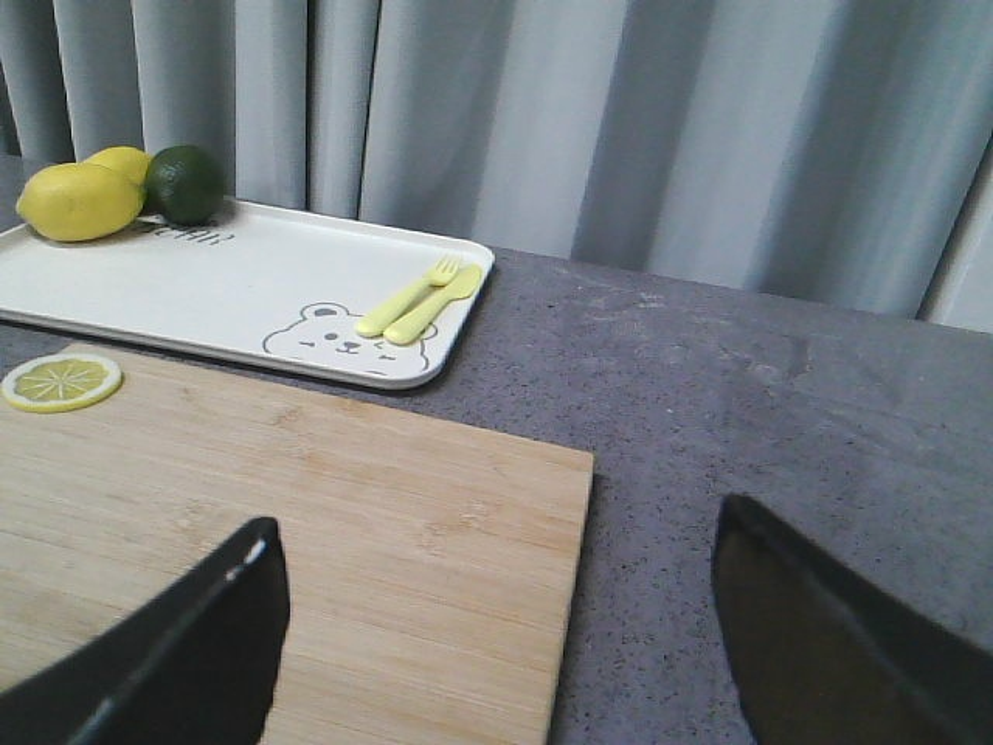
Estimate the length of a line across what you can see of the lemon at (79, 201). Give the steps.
True size ≈ 6.2 cm
Opposite edges: (79, 163), (79, 239)
Size in the image = 239 − 163 = 76 px
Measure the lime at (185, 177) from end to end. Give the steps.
True size ≈ 6.9 cm
Opposite edges: (185, 145), (185, 224)
Size in the image = 224 − 145 = 79 px
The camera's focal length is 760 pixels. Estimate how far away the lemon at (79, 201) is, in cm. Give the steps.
Distance from the camera = focal length × true size ÷ size in the image = 760 × 6.2 ÷ 76 = 62.0 cm
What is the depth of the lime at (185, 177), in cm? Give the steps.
Distance from the camera = focal length × true size ÷ size in the image = 760 × 6.9 ÷ 79 = 66.4 cm
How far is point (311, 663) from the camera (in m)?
0.290
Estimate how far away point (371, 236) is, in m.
0.720
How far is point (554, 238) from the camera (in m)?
0.767
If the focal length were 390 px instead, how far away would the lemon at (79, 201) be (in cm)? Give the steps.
Distance from the camera = focal length × true size ÷ size in the image = 390 × 6.2 ÷ 76 = 31.8 cm
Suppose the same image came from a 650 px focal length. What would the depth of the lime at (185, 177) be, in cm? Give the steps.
Distance from the camera = focal length × true size ÷ size in the image = 650 × 6.9 ÷ 79 = 56.8 cm
